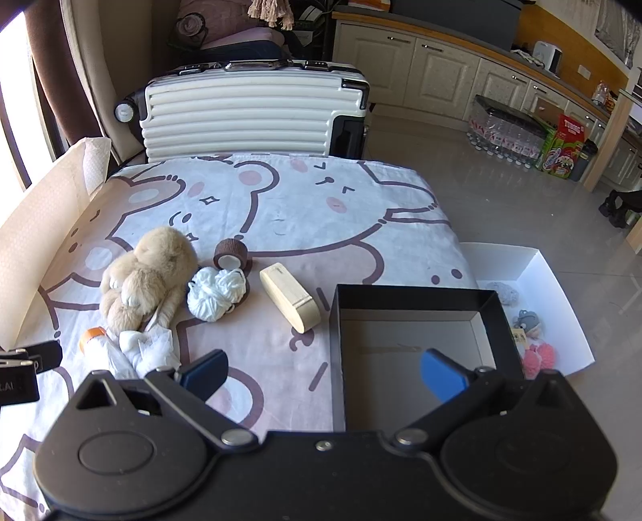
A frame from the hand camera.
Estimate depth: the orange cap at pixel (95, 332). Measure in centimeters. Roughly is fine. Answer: 27cm
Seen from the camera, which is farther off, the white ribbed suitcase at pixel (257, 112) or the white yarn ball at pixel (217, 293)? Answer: The white ribbed suitcase
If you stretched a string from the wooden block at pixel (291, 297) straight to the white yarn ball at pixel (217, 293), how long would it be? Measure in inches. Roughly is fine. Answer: 3in
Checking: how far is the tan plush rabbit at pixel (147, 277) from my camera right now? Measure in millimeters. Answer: 294mm
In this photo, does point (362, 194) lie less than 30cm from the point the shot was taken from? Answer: Nope
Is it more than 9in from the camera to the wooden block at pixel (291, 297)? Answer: Yep
